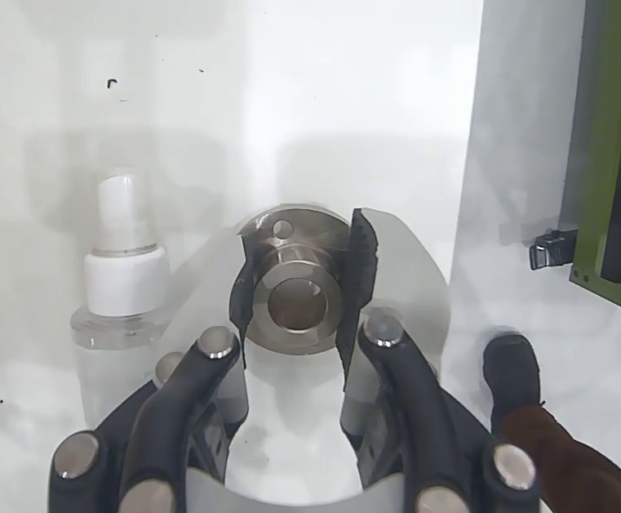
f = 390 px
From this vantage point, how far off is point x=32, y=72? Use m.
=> 0.145
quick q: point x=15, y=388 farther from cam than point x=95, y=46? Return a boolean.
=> True
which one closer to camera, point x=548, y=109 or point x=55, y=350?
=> point x=55, y=350
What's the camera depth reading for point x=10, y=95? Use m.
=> 0.147
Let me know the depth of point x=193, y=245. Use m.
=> 0.161
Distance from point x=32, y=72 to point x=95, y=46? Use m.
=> 0.027
